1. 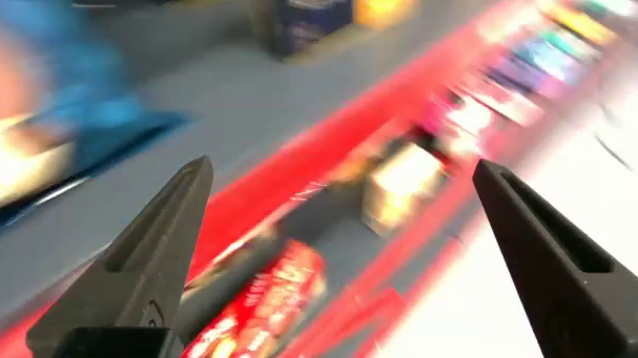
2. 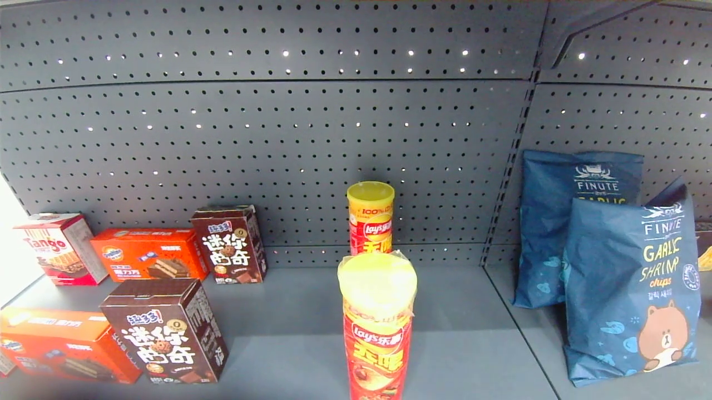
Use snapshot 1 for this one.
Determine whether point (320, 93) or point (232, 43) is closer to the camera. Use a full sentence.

Between point (320, 93) and point (232, 43), the one closer to the camera is point (320, 93).

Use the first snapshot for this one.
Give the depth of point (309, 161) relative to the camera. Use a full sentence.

Point (309, 161) appears at a camera distance of 277 millimeters.

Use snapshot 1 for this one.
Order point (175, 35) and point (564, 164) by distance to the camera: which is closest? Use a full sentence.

Checking point (175, 35) against point (564, 164), the one with less depth is point (175, 35).

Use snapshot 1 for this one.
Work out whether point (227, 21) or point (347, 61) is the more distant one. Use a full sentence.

When point (227, 21) and point (347, 61) are compared by camera distance, the farther is point (227, 21).

